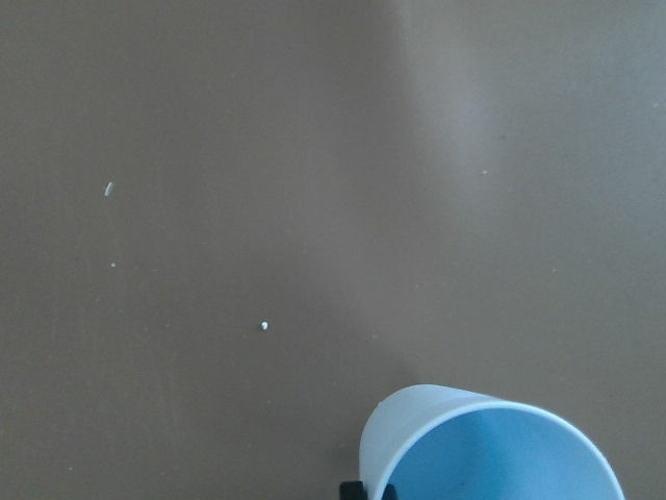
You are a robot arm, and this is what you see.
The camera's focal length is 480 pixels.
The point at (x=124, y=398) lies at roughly 215 mm from the camera.
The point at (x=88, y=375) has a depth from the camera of 215 mm.
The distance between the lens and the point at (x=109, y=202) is 228 mm.
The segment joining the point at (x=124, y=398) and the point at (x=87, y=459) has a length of 29 mm.
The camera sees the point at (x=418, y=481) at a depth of 222 mm.
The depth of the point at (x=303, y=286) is 233 mm.
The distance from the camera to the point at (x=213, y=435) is 218 mm.
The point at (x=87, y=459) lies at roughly 210 mm from the camera.
